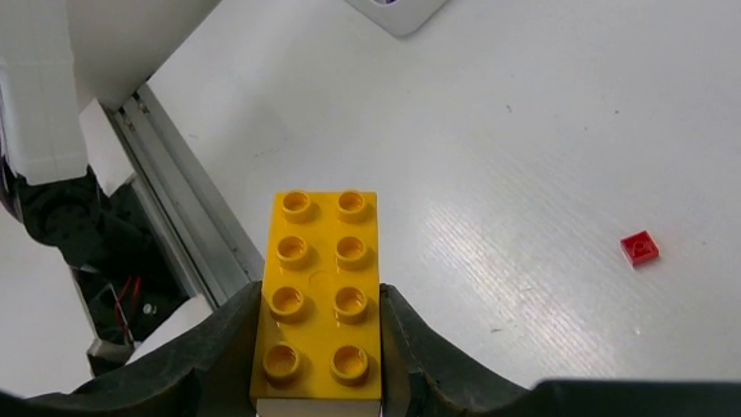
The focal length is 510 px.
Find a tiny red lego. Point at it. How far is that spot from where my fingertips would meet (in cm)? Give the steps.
Where the fingertips would meet: pixel (320, 295), depth ≈ 14.9 cm
Tiny red lego: pixel (640, 247), depth ≈ 31.3 cm
Forward = object depth - fingertip depth = 31.3 - 14.9 = 16.4 cm
Right of the fingertips ≈ 19.3 cm
Down from the fingertips ≈ -0.8 cm
Straight-line distance = sqrt(forward^2 + right^2 + down^2) = sqrt(16.4^2 + 19.3^2 + (-0.8)^2) = 25.3 cm
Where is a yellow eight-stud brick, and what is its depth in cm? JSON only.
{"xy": [319, 273], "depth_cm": 13.6}
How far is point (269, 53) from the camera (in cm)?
57.0
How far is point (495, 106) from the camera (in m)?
0.41
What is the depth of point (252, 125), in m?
0.54
